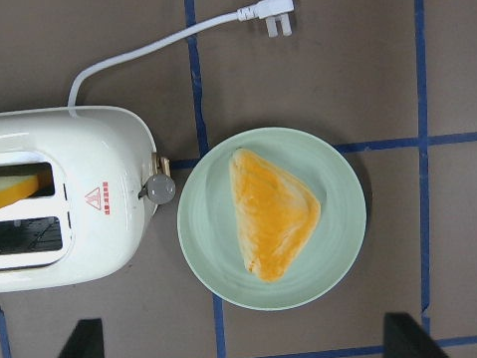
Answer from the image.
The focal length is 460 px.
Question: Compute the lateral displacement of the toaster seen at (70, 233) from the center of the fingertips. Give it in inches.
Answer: left: 4.5 inches

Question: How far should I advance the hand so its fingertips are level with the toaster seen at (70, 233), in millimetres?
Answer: 188 millimetres

